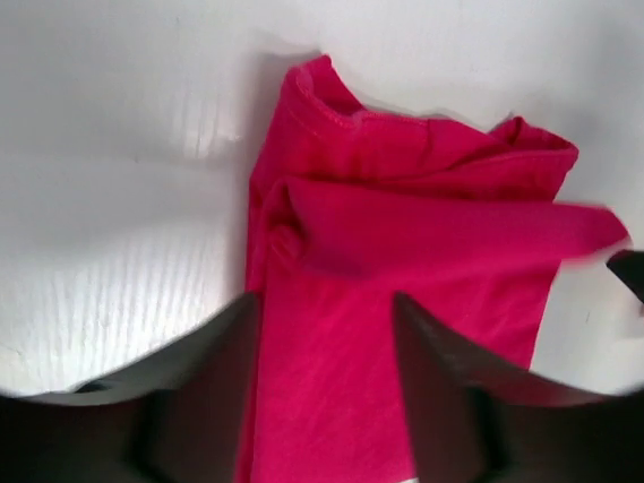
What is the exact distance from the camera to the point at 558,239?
249mm

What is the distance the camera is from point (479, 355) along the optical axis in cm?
9.0

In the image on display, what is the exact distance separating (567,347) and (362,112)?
351 mm

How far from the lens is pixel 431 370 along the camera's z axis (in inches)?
3.53

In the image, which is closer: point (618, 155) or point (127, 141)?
point (127, 141)

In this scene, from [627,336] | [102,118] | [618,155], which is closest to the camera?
[102,118]

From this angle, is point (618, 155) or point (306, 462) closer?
point (306, 462)

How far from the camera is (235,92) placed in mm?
166

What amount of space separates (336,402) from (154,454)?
0.16 meters

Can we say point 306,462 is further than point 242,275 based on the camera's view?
Yes

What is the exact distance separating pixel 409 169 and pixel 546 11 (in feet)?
0.41

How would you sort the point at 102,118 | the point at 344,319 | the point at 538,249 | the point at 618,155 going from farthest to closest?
the point at 618,155 > the point at 538,249 > the point at 344,319 > the point at 102,118

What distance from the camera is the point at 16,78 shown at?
0.13m

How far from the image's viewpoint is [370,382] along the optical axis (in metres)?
0.22

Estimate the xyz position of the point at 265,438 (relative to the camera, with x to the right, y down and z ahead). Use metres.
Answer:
(-0.027, 0.091, 0.201)

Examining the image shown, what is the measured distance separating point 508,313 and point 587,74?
0.16 m

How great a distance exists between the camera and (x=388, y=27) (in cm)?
19.2

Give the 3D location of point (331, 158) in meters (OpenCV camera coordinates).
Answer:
(0.003, -0.033, 0.176)

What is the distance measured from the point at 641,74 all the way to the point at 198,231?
335 millimetres

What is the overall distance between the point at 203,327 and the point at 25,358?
3.72 inches

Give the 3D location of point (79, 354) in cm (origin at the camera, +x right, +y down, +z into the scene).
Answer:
(-9.4, 4.4, 16.7)

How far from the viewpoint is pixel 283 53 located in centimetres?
17.1

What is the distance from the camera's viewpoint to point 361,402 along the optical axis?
0.734ft
